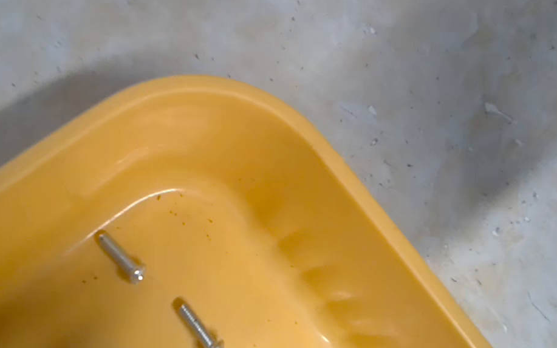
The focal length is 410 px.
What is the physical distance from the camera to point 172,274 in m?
0.165

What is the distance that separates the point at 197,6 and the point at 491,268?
0.618 feet

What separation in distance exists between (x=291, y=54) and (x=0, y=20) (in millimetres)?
142

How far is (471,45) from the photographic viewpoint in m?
0.258

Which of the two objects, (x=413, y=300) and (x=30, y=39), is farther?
(x=30, y=39)

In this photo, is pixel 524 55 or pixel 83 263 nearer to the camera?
pixel 83 263

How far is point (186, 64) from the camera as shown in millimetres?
197

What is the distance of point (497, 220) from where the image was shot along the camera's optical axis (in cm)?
22.9

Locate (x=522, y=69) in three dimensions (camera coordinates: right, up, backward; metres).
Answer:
(0.132, 0.053, -0.265)

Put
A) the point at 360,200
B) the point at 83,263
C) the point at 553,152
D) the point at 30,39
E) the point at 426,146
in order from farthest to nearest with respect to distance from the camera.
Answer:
1. the point at 553,152
2. the point at 426,146
3. the point at 30,39
4. the point at 83,263
5. the point at 360,200

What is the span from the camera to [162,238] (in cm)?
16.8

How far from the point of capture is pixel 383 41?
0.784 feet

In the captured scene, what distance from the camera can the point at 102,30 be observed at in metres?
0.188

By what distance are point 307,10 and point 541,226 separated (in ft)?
0.520

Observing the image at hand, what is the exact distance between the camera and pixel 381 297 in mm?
147

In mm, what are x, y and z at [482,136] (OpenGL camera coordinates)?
(103, 17, -242)

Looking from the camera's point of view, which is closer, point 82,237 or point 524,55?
point 82,237

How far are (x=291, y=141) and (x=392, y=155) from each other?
9.9 centimetres

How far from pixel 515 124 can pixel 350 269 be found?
5.97 inches

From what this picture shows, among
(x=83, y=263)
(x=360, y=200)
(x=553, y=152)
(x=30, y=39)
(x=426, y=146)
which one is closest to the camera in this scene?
(x=360, y=200)

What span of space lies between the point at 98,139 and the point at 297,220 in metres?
0.079

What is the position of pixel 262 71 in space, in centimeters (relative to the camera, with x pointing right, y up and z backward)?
(-1.0, 4.7, -20.9)

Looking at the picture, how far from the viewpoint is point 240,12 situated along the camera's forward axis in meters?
0.215
